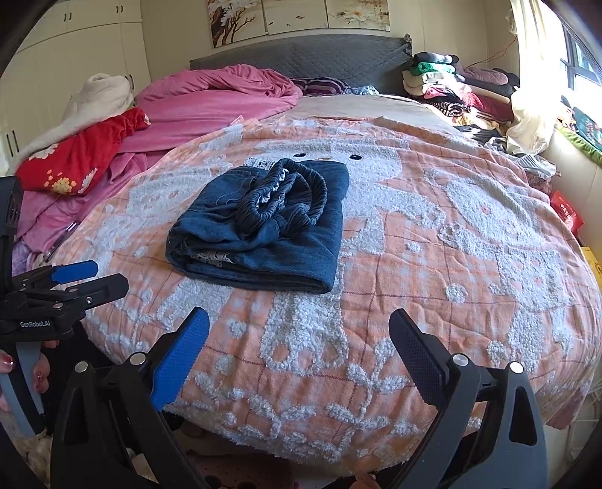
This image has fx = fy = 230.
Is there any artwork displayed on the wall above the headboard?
Yes, there is.

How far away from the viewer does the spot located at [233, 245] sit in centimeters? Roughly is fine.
21 cm.

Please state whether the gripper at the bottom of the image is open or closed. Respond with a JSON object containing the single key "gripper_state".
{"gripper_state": "open"}

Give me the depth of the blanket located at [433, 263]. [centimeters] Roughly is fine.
21 cm.

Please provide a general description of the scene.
The photograph shows a bedroom in which a large bed is covered with a patterned peach and white spread, with a folded dark blue garment lying on top. Pink and red fabrics are heaped on the left side of the bed, and stacks of folded clothes stand near the headboard on the right. Pale cabinets, wall art and a curtained window surround the bed, while black gripper parts with blue pads appear in the foreground.

